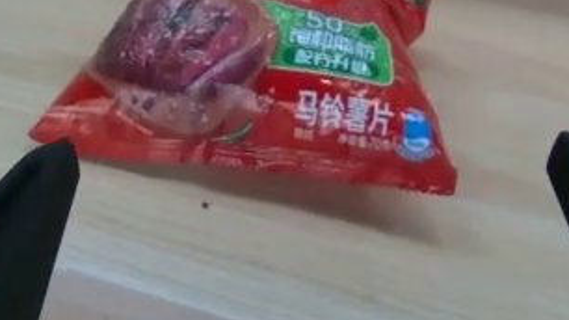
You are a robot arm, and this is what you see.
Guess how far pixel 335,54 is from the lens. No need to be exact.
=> 9 inches
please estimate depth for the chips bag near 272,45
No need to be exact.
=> 9 inches
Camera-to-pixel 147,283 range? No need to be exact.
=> 8 inches
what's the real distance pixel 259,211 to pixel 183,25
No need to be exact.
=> 3 inches
